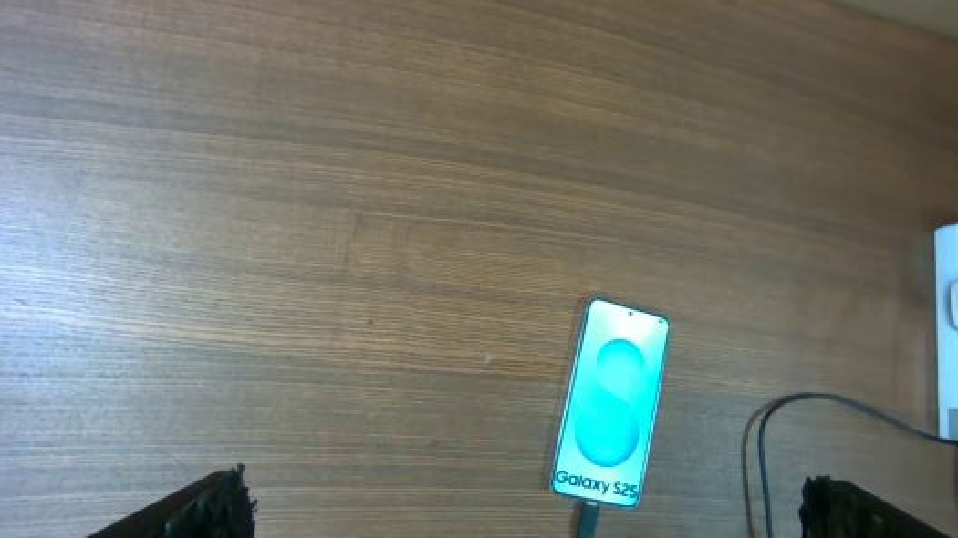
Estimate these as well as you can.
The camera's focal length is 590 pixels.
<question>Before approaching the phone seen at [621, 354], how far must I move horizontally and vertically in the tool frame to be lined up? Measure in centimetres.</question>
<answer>right 6.1, down 16.2</answer>
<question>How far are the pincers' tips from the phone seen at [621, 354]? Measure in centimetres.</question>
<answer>35.7</answer>
